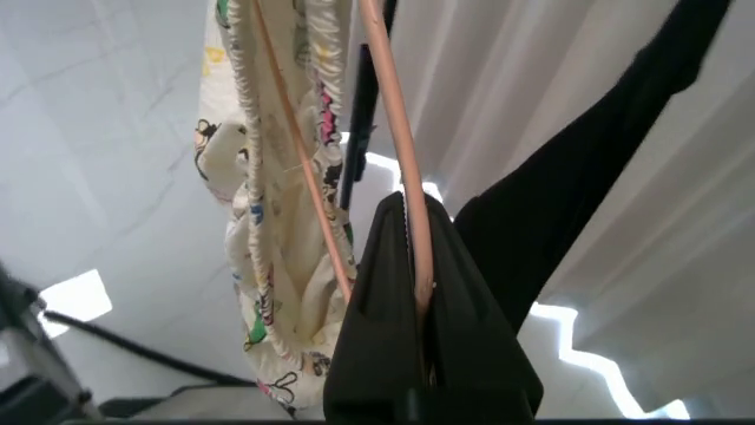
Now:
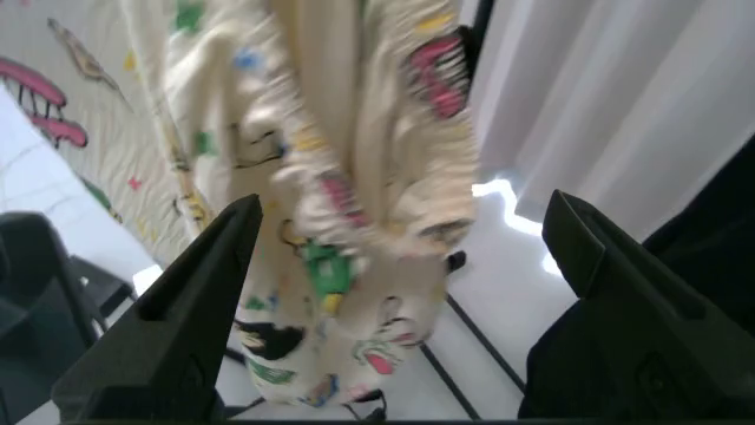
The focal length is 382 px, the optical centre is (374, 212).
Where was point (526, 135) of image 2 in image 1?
[447, 144]
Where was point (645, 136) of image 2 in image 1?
[541, 146]
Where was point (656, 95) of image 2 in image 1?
[547, 111]
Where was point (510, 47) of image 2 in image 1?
[430, 65]
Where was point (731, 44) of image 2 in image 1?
[596, 72]
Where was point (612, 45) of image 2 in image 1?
[512, 68]
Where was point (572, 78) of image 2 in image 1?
[483, 95]
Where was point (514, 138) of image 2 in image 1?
[437, 147]
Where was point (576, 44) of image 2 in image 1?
[484, 65]
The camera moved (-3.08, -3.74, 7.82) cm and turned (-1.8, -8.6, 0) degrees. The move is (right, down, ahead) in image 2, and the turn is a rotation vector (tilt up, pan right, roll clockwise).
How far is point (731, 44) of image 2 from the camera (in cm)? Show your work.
Match in image 1: (596, 72)
Lens distortion: too large to triangulate
Depth ≈ 72.6 cm
